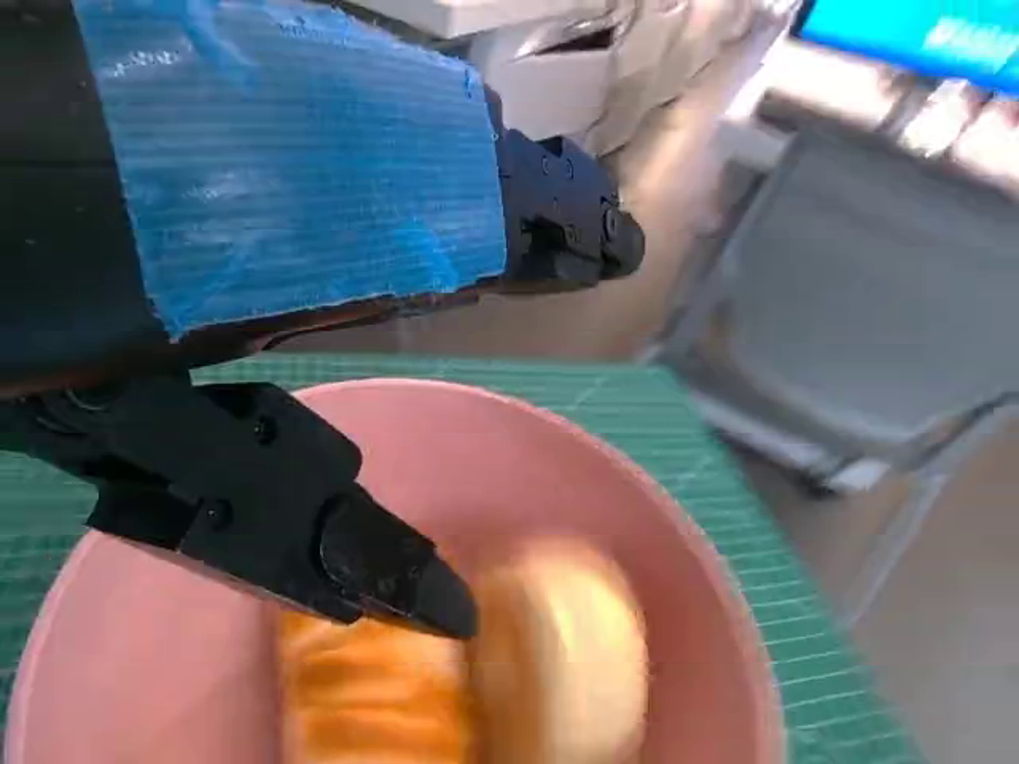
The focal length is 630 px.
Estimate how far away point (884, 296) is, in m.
0.85
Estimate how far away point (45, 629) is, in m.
0.14
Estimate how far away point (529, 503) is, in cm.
27.0
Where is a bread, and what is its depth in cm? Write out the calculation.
Pixel: (373, 691)
Endpoints: (282, 687), (465, 687)
Span in pixels = 465 - 282 = 183 px
Real span ≈ 6.0 cm
Distance = focal length * real span / span in pixels = 630 * 6.0 / 183 = 20.7 cm
